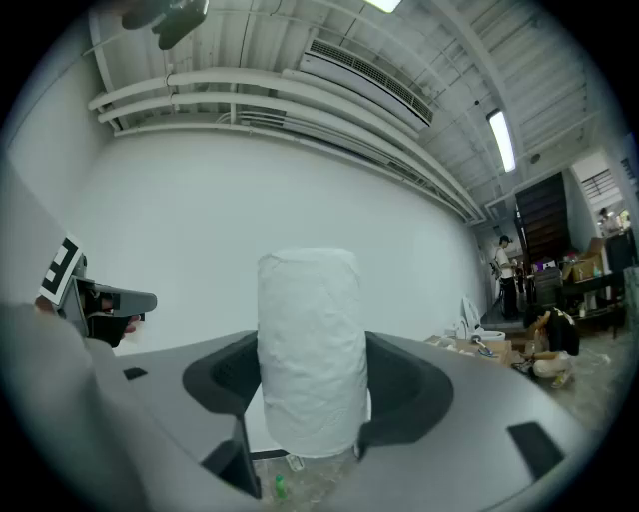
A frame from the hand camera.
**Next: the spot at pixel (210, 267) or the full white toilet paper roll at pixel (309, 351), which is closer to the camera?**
The full white toilet paper roll at pixel (309, 351).

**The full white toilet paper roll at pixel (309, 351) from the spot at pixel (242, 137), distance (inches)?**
About 61.6 inches.

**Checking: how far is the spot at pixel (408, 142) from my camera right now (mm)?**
About 1113 millimetres.

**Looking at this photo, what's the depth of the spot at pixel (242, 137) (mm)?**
About 1005 millimetres.

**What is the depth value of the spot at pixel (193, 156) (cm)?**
About 81.2 centimetres.

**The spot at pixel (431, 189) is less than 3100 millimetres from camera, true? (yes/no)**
Yes.

